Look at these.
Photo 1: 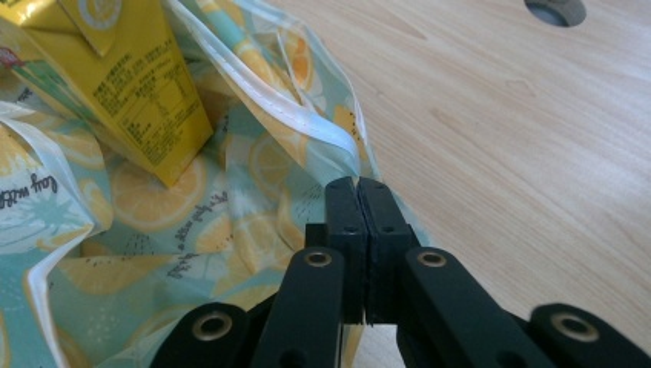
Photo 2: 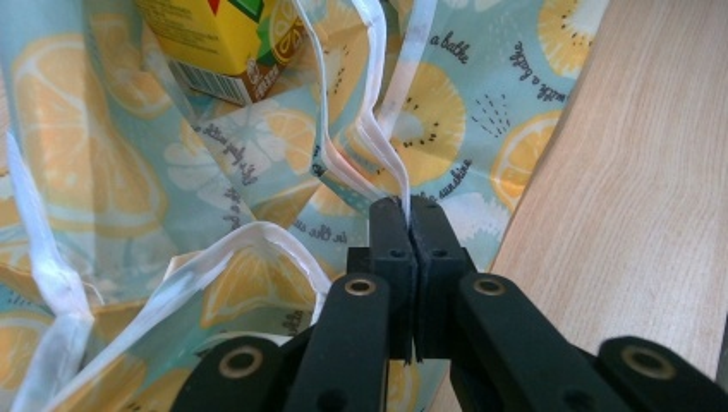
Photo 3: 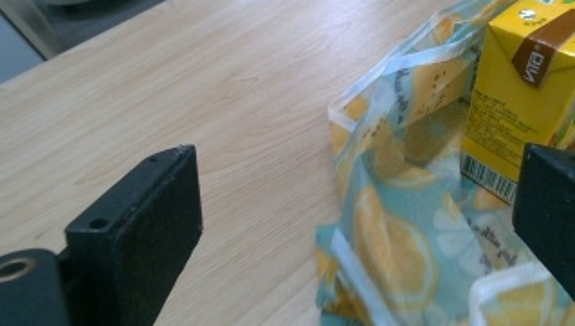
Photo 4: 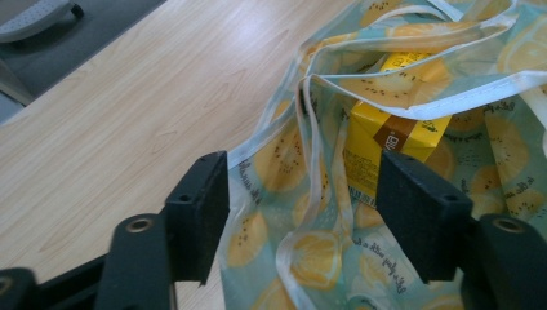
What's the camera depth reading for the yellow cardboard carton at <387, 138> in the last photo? approximately 13.3 cm
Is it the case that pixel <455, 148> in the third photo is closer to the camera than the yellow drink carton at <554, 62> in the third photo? no
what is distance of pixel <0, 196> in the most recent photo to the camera approximately 28.0 cm
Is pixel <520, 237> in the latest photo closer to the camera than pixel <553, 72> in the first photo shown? yes
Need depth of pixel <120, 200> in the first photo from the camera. approximately 17.3 cm
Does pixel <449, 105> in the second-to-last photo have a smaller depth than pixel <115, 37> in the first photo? no
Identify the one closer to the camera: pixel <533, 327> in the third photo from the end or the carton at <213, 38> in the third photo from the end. pixel <533, 327> in the third photo from the end
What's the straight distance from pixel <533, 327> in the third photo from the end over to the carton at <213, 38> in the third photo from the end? approximately 14.7 cm
